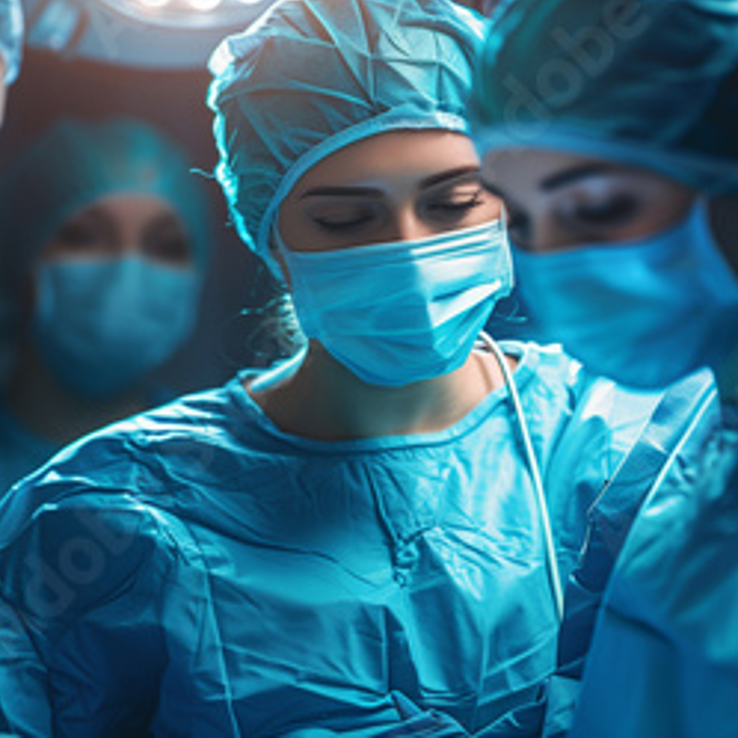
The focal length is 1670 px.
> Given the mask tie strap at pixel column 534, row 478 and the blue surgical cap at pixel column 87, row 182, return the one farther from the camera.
The blue surgical cap
